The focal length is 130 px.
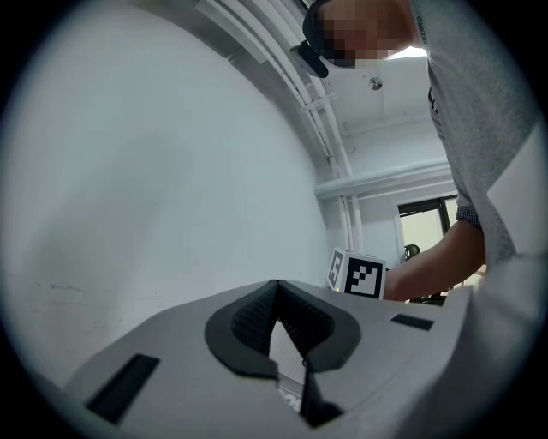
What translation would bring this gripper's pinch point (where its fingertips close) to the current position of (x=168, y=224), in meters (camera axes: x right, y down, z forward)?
(-0.342, -0.029, 0.232)

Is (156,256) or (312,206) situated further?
(312,206)

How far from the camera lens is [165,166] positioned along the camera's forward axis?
0.348m

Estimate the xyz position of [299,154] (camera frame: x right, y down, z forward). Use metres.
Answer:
(0.313, -0.767, 1.499)

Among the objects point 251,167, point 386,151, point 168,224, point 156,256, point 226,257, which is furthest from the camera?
point 386,151

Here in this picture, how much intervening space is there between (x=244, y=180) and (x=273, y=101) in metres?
1.236

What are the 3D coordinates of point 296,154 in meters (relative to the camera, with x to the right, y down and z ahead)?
(0.267, -0.728, 1.424)

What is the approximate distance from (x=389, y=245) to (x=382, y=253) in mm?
158

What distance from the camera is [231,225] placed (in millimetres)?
562

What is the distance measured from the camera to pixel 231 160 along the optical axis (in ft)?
2.011

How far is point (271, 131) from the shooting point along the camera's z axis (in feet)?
3.345

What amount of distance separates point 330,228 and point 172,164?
2076 mm

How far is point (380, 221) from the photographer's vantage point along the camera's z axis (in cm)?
164.7

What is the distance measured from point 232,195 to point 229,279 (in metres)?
0.378

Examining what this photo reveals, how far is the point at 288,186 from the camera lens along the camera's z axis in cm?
110.2

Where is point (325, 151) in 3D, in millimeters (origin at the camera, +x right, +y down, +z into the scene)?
(808, -1019, 1815)

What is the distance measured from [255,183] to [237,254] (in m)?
0.417

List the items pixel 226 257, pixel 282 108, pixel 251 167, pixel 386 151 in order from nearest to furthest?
pixel 226 257 < pixel 251 167 < pixel 282 108 < pixel 386 151

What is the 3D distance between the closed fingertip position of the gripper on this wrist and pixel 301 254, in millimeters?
1082

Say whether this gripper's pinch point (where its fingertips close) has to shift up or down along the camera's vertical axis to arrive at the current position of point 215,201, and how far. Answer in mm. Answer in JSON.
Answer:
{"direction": "up", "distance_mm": 118}

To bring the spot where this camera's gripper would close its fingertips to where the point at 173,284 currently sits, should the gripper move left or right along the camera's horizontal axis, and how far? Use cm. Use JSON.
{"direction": "left", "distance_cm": 32.4}

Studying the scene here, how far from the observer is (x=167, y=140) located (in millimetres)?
350

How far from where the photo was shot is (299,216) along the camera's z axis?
1192 mm

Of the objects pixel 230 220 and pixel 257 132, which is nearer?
pixel 230 220

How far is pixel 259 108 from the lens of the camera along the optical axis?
918 mm

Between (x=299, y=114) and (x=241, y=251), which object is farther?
(x=299, y=114)

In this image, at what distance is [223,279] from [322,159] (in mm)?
2393
